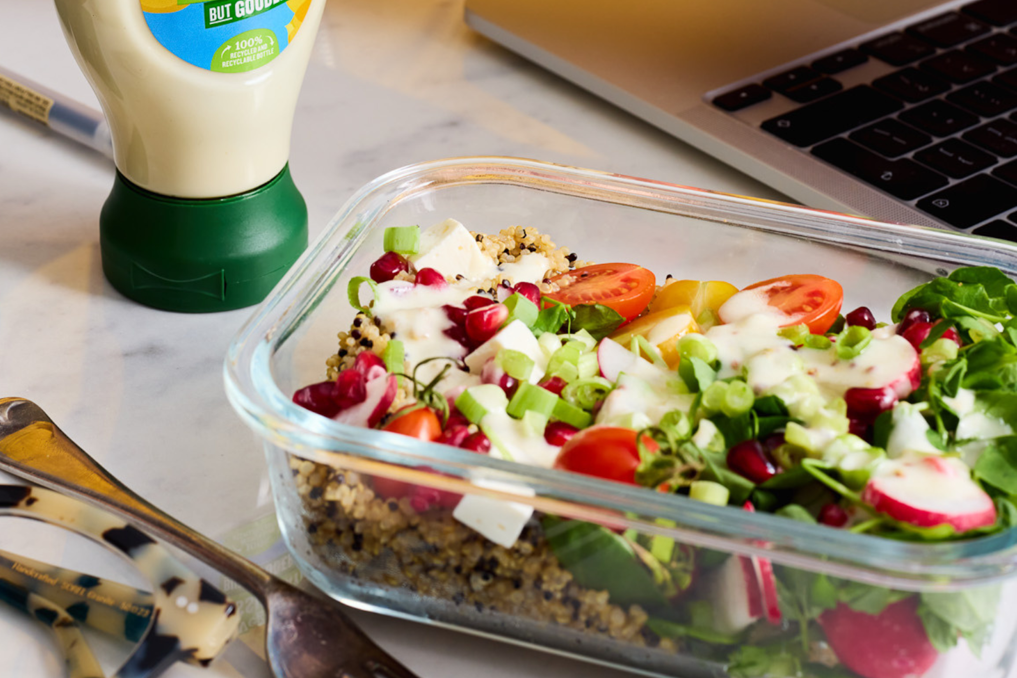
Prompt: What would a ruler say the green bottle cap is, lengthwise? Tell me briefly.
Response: It measures roughly 5.3cm.

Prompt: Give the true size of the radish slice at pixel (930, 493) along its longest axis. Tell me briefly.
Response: It's 2.5cm long.

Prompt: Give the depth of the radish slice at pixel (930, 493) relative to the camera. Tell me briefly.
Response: Maybe 40.7cm.

